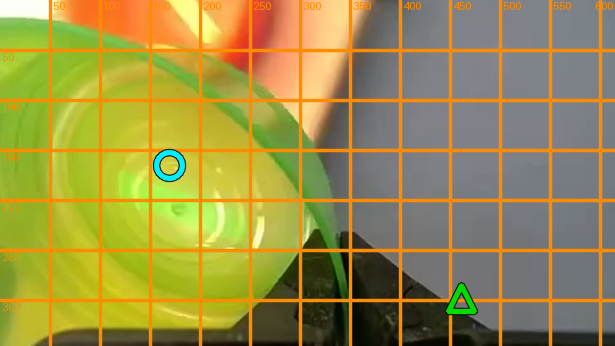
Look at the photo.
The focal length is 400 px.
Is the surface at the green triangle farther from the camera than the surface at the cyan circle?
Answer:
Yes.
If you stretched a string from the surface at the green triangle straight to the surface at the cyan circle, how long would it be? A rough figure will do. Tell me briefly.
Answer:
Around 8 in, point to point.
